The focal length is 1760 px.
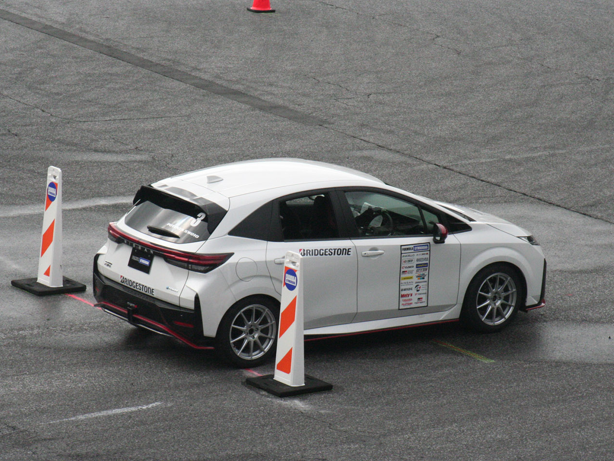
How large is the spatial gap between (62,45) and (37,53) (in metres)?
1.50

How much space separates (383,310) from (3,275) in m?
5.22

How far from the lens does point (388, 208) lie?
55.0 ft

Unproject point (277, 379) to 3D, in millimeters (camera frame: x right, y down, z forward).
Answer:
(-243, 1249, 14685)

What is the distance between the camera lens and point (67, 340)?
16.3 metres

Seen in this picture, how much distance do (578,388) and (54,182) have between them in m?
6.61

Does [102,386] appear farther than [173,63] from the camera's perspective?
No

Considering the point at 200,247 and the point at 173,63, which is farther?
the point at 173,63

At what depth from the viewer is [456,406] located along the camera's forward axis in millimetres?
14234

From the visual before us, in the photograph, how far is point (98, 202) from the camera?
2601 cm

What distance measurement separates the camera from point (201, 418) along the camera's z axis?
1324cm

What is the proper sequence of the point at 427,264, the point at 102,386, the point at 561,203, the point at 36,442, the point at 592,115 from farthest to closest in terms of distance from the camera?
the point at 592,115, the point at 561,203, the point at 427,264, the point at 102,386, the point at 36,442

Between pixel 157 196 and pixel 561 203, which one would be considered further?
pixel 561 203

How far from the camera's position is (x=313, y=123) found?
34911 mm

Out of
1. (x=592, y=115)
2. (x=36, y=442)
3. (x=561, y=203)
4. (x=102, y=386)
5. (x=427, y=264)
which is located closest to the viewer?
(x=36, y=442)

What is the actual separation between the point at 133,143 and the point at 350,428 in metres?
18.8

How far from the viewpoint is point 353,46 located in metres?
44.9

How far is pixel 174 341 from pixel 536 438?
4.70m

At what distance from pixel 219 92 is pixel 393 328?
21.5 m

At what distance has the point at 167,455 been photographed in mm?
11940

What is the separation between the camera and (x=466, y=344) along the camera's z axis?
56.8 feet

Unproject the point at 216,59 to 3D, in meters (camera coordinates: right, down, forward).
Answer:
(-2.18, -4.10, 42.07)

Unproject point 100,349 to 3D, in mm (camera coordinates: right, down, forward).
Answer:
(-1875, 1081, 15963)
